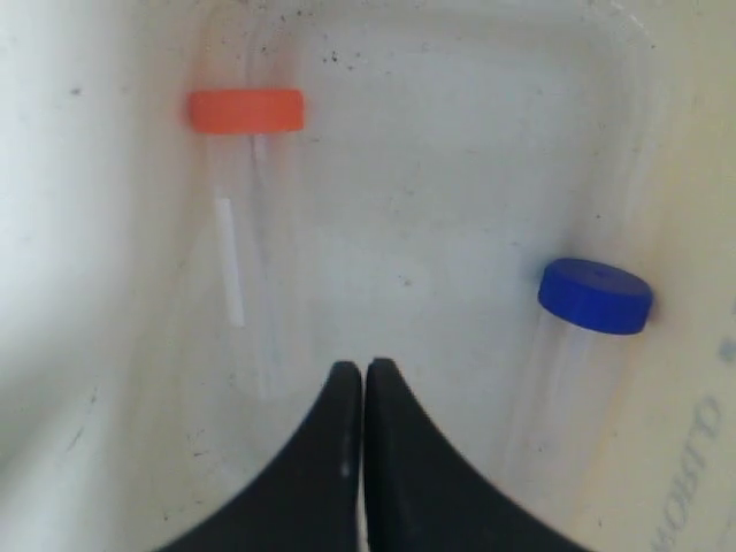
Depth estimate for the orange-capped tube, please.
170 millimetres
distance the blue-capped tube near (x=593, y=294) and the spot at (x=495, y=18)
95 millimetres
